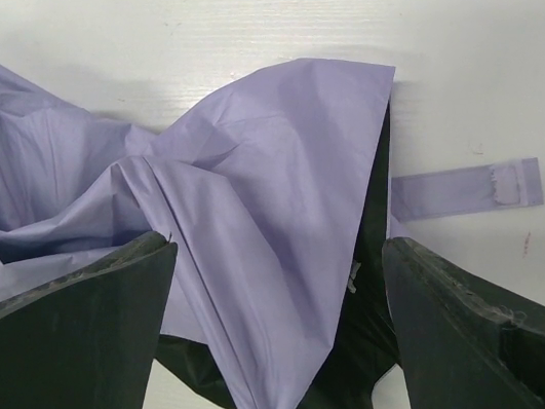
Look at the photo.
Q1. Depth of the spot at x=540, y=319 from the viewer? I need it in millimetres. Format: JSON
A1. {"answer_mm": 77}

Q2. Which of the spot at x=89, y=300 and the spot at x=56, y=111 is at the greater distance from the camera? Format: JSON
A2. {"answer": "spot at x=56, y=111"}

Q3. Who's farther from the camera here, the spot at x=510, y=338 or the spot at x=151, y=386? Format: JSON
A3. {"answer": "spot at x=151, y=386"}

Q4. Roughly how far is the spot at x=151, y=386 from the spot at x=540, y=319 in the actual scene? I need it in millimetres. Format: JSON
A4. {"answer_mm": 346}

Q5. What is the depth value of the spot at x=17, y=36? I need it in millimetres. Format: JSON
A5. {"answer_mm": 363}

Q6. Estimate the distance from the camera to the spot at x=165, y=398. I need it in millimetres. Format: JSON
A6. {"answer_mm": 362}

